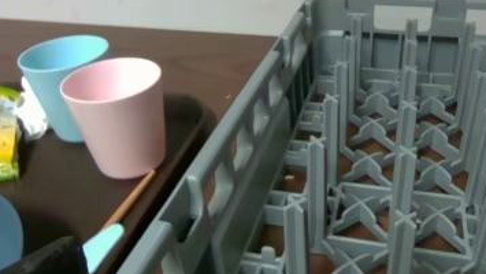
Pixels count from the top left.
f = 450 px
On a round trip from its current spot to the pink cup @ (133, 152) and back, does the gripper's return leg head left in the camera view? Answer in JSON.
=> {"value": "no"}
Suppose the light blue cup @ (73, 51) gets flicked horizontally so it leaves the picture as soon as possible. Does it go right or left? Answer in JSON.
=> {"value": "left"}
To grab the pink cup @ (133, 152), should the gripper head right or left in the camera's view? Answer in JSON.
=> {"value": "left"}
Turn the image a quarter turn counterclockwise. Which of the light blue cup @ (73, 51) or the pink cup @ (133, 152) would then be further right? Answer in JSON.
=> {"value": "the pink cup"}
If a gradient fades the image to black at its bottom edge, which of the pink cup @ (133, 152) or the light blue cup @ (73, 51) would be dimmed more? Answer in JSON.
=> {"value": "the pink cup"}
